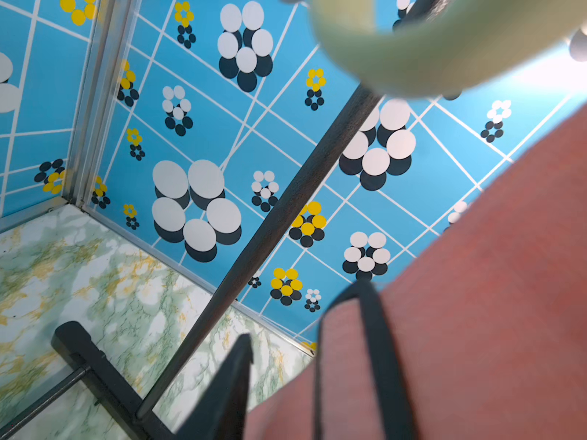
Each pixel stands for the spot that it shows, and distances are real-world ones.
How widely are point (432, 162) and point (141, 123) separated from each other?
0.554m

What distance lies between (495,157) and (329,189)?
0.281 m

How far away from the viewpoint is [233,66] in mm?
410

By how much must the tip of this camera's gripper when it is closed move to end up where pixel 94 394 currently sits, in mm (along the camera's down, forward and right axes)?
(170, 236, -264)

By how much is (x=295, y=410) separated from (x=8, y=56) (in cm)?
50.4

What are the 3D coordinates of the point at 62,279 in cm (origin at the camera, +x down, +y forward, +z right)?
(9.0, 39.8, -37.6)

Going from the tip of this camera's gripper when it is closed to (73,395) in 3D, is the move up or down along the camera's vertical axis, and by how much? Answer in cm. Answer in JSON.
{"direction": "down", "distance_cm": 16.5}

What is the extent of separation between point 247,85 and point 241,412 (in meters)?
0.451

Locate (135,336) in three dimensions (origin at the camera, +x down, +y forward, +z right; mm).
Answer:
(177, 406, -257)

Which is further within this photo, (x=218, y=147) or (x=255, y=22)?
(x=218, y=147)

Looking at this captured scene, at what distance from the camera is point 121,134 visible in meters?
0.489

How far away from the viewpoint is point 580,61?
34.4 cm

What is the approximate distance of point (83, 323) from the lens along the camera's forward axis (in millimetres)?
377

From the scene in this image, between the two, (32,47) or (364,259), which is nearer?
(32,47)

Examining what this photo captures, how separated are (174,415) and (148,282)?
21.6 cm

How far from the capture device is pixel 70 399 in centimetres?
32.0

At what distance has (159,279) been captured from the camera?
1.627 feet

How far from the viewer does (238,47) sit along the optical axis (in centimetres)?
39.8

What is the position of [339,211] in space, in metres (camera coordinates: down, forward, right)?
(-0.019, 0.499, 0.094)

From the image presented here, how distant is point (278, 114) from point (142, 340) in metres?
0.426

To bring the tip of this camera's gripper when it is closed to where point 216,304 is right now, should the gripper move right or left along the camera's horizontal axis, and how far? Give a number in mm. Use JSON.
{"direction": "left", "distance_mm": 72}

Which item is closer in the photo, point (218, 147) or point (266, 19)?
point (266, 19)

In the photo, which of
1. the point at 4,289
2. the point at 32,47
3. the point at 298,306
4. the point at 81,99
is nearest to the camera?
the point at 32,47

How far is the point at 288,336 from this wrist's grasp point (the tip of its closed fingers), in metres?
0.536

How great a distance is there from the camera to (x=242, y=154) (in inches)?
18.69

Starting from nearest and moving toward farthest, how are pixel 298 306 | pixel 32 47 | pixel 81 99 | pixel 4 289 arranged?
pixel 32 47, pixel 4 289, pixel 81 99, pixel 298 306

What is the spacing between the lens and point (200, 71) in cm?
42.0
